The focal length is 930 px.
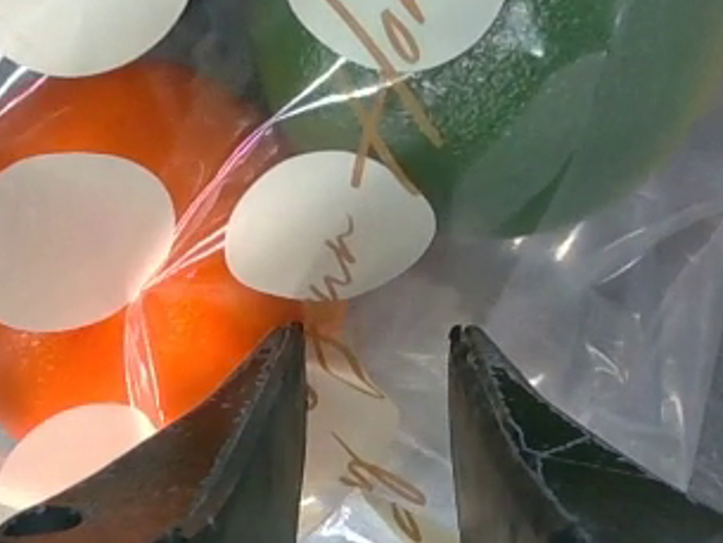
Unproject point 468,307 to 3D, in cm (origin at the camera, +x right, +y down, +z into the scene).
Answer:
(1.7, 0.5, 14.4)

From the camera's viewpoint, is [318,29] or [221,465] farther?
[318,29]

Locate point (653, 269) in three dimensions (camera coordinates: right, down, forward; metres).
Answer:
(0.053, 0.000, 0.168)

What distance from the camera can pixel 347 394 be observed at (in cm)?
14.5

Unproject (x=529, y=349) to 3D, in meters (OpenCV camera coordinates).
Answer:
(0.031, 0.014, 0.169)

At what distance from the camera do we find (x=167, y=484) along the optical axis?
0.086 m

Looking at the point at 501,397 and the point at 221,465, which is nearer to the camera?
the point at 221,465

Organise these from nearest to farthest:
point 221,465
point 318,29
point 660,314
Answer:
point 221,465, point 318,29, point 660,314

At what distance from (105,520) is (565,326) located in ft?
0.361

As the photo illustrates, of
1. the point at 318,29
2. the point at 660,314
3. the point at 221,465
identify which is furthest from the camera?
the point at 660,314

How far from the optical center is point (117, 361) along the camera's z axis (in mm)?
133

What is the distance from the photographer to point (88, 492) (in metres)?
0.084

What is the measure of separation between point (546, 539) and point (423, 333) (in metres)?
0.074

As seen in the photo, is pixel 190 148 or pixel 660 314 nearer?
pixel 190 148

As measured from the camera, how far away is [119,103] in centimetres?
11.8

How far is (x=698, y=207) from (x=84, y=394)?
11.0cm

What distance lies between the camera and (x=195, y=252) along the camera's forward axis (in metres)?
0.127

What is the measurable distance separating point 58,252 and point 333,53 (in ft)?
0.153

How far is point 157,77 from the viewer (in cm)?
11.6

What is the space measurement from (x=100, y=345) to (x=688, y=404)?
110 millimetres

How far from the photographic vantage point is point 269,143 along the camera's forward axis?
11.9 cm

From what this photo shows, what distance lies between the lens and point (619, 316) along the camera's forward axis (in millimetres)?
170

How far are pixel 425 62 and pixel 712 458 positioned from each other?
4.25 inches
